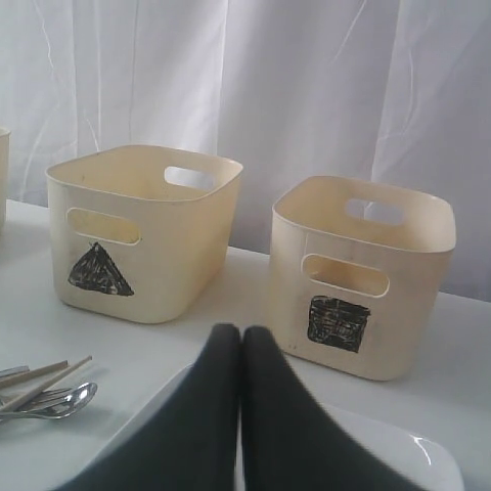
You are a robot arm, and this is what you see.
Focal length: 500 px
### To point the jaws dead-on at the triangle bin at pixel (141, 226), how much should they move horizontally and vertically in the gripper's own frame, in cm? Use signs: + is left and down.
[9.2, 10.3]

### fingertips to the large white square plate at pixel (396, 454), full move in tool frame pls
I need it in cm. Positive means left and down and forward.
[-12.8, 24.5, 21.5]

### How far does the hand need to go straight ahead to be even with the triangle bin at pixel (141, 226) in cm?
35.9

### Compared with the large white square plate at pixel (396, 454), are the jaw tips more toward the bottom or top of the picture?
top

